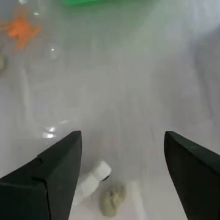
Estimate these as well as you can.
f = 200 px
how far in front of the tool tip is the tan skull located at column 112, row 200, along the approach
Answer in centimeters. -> 1.7
